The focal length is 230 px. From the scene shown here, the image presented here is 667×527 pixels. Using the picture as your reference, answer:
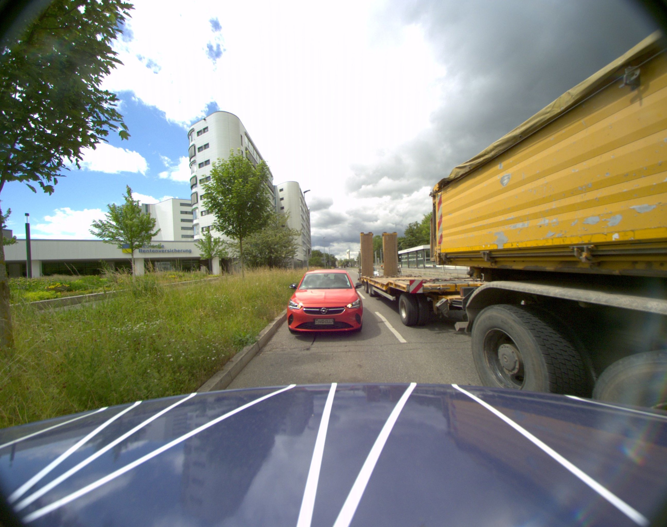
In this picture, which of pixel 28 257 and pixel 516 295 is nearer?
pixel 516 295

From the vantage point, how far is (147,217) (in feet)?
52.2

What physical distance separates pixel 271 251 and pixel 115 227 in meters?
10.3

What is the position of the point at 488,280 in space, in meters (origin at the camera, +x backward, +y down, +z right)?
(-2.44, 0.15, 1.60)

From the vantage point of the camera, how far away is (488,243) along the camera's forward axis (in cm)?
235

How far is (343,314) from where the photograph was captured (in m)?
4.89

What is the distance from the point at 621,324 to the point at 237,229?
40.8 feet

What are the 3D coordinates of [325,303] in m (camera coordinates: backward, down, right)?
(-5.16, 0.82, -0.20)

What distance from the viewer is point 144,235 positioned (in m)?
16.6

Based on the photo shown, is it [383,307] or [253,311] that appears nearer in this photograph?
[253,311]

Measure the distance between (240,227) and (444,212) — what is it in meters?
10.6

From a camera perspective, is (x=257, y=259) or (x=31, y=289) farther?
(x=257, y=259)

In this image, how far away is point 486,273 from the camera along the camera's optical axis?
2.41m

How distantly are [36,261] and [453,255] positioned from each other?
45.6 meters

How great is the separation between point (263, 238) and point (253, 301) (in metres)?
12.7

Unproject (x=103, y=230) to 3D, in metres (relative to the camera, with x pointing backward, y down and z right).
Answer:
(-14.83, -2.25, -14.63)

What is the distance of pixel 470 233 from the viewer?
8.74 feet

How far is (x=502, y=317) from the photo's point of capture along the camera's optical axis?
9.24 feet

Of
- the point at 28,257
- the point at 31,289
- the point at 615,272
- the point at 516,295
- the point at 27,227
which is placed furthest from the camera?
the point at 28,257

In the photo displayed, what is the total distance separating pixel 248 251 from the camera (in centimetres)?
1865

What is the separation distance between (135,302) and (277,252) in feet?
43.0

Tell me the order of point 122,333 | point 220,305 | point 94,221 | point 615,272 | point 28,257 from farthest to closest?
point 28,257 → point 94,221 → point 220,305 → point 122,333 → point 615,272

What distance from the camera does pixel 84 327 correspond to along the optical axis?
4834 mm
